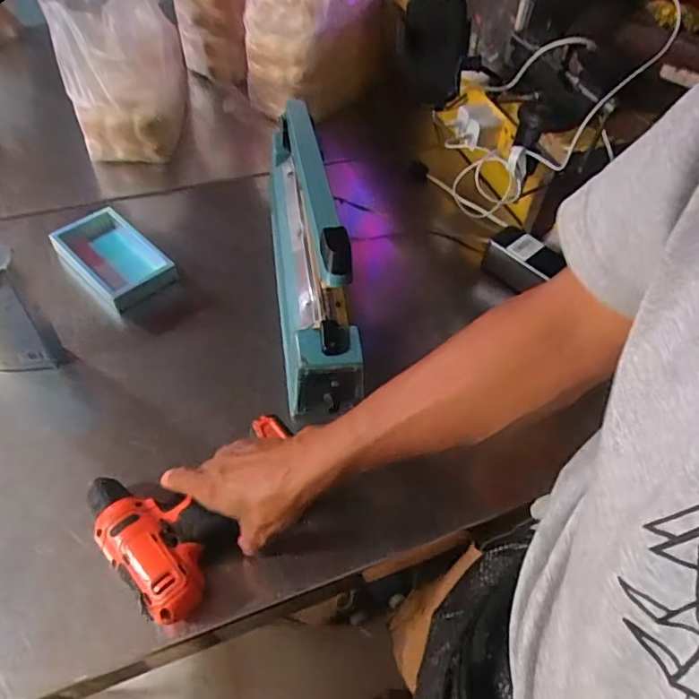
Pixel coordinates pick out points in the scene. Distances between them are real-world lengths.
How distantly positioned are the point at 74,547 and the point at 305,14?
2.461 ft

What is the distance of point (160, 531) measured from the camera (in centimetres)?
47.6

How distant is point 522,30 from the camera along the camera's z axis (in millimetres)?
625

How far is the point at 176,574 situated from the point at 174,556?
17 millimetres

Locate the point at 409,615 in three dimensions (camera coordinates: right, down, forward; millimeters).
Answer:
(71, 318, 660)

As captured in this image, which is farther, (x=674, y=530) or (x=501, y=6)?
(x=501, y=6)

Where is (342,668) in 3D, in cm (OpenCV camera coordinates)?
(-1.3, 60.9, 105.3)

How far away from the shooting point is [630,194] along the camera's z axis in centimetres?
25.5

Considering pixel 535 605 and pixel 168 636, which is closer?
pixel 535 605

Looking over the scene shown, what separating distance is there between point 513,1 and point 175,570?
2.371ft

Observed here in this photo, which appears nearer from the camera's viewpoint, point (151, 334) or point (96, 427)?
point (96, 427)

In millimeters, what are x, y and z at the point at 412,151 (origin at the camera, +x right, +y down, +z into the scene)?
(108, -340, 945)

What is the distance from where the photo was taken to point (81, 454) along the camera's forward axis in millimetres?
569

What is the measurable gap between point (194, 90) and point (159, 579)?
3.176ft

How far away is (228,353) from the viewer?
2.189 feet

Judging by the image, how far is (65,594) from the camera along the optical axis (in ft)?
1.587

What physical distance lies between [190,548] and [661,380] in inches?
15.52

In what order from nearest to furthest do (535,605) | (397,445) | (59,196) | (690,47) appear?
1. (535,605)
2. (397,445)
3. (690,47)
4. (59,196)

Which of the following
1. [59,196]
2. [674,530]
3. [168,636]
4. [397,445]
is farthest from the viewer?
[59,196]

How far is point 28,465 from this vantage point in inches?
21.69

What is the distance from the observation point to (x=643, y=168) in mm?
249

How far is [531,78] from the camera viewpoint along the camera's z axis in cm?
60.5

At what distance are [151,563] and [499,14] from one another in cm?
72.2
